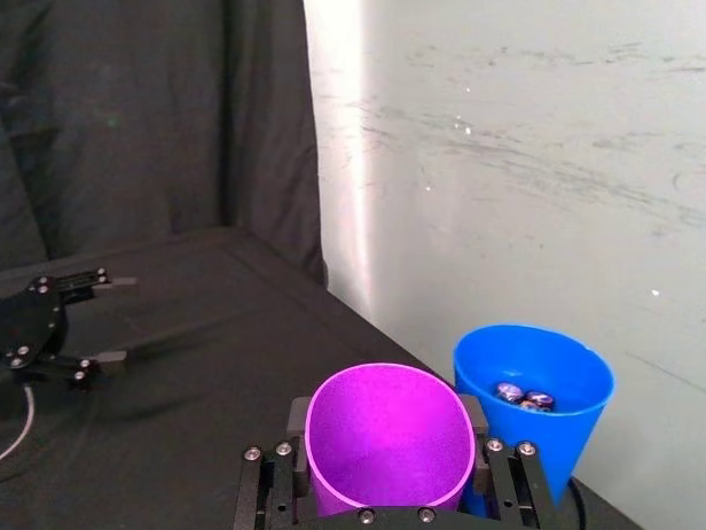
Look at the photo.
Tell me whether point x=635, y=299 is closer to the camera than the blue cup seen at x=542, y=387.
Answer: No.
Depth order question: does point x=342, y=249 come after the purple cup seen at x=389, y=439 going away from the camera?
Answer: Yes.
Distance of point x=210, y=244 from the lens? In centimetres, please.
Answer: About 76.6 cm.
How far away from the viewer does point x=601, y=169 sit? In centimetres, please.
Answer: About 53.4 cm.
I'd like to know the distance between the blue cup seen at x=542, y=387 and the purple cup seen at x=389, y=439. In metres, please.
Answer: About 0.087 m.
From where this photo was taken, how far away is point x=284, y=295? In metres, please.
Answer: About 0.607 m.
